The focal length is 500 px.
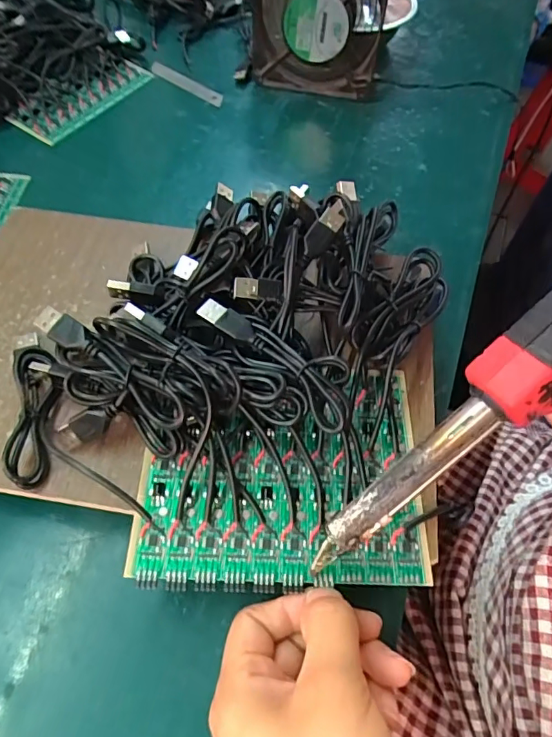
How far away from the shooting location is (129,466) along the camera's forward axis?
0.26m

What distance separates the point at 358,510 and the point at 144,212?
312 mm

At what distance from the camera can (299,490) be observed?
253 millimetres

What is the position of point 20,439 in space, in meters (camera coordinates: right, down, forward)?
(-0.128, 0.036, 0.250)

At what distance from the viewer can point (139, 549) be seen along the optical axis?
23.4cm

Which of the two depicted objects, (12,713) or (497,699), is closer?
(12,713)

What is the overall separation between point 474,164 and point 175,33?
13.96 inches

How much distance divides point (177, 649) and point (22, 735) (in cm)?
7.4

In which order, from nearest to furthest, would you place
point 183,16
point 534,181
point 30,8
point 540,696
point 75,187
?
1. point 540,696
2. point 75,187
3. point 30,8
4. point 183,16
5. point 534,181

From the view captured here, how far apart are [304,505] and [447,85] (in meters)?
0.47

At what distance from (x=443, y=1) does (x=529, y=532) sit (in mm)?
621

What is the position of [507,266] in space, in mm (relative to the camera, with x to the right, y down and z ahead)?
(566, -249, 1211)

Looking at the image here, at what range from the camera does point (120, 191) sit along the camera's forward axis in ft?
1.37

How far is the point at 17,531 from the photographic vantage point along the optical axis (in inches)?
10.64

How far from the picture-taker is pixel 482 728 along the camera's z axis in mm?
297

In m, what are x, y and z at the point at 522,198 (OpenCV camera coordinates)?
(0.694, -0.479, 1.400)

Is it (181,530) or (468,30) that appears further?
(468,30)

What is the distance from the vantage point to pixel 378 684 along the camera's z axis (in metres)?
0.20

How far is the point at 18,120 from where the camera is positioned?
1.491ft

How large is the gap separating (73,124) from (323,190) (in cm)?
23.9

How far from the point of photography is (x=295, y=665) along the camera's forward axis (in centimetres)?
21.9

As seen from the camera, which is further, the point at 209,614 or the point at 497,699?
the point at 497,699

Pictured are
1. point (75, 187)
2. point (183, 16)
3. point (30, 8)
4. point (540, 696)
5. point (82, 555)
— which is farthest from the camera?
point (183, 16)
